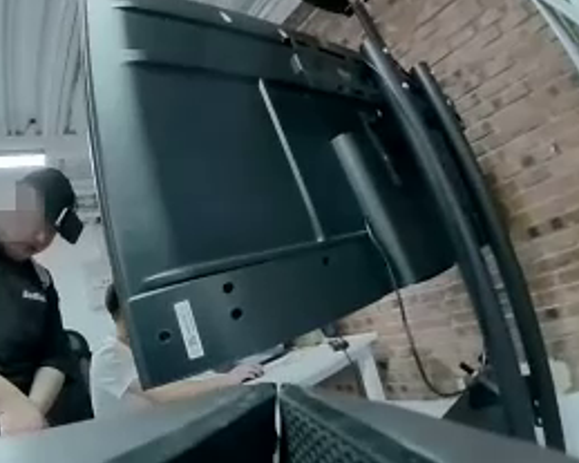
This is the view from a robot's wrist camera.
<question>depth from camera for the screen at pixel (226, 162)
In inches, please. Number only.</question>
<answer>18.5</answer>
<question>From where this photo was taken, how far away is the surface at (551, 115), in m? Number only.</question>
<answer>0.929</answer>
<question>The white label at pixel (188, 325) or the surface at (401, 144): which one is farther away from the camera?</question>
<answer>surface at (401, 144)</answer>
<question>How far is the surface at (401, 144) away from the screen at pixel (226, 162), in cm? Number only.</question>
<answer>41.2</answer>
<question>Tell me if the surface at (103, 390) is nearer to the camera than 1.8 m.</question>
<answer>yes</answer>
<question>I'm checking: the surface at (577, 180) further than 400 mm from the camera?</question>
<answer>yes</answer>
